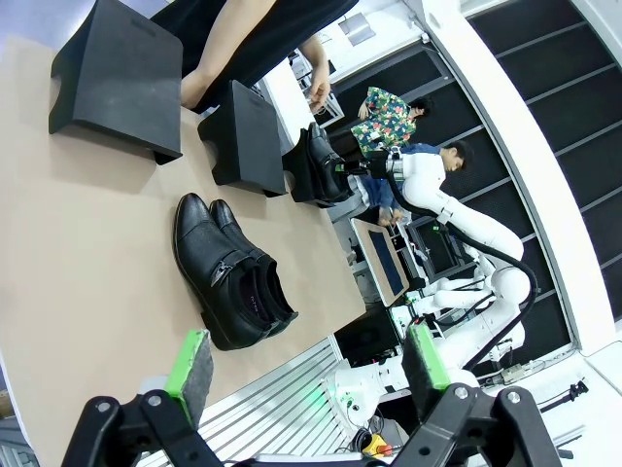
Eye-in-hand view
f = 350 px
what is distance of the surface at (x=22, y=228) to the camera
Use centimetres. Use a full sentence. Answer: Measured from the camera, the surface at (x=22, y=228) is 30.2 centimetres away.
what is distance of the surface at (x=361, y=25) to the camera
Use centimetres. Use a full sentence. Answer: Measured from the camera, the surface at (x=361, y=25) is 483.2 centimetres away.
what is distance of the surface at (x=317, y=432) to the camera
Use centimetres. Use a full sentence. Answer: Measured from the camera, the surface at (x=317, y=432) is 89.4 centimetres away.
what is distance of the surface at (x=81, y=344) to the camera
Use centimetres. Use a full sentence. Answer: Measured from the camera, the surface at (x=81, y=344) is 32.1 centimetres away.
